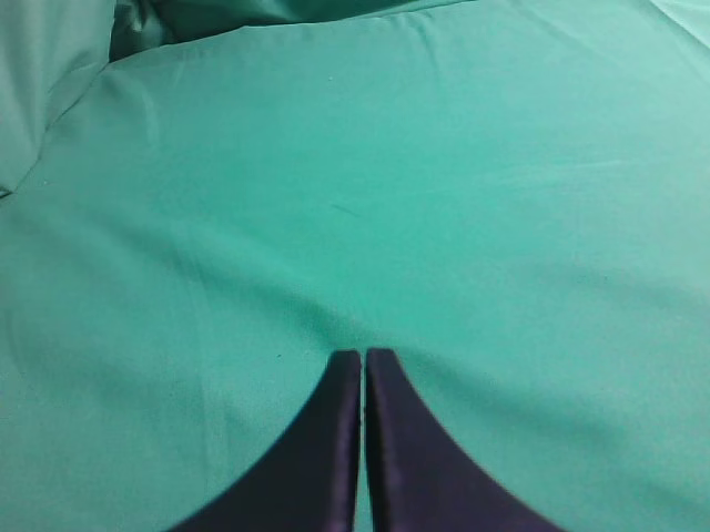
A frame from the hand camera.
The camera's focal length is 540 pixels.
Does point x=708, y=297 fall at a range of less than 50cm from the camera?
yes
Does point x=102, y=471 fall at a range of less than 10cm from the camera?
no
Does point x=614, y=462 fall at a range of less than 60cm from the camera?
yes
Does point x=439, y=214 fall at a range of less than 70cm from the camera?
yes
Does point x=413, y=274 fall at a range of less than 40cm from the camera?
yes
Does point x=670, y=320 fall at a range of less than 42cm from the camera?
yes
